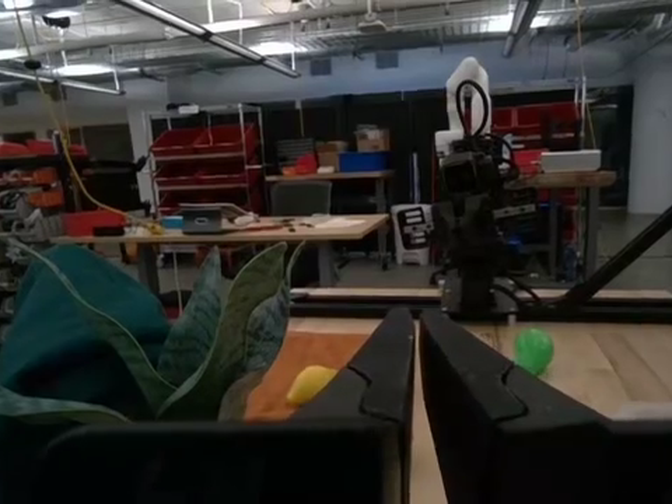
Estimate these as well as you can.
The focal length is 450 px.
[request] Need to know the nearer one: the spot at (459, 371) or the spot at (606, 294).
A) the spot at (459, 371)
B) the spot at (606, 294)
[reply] A)
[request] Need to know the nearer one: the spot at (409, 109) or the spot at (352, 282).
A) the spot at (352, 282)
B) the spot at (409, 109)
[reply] A)
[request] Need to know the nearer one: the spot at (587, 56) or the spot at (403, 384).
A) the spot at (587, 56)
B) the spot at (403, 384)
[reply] B)
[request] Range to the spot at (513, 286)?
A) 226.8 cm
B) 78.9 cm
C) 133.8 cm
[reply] B)
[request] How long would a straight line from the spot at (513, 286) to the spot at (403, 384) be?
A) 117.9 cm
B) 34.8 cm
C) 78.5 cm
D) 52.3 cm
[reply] C)
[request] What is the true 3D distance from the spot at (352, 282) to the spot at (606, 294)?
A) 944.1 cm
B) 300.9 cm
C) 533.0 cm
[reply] B)
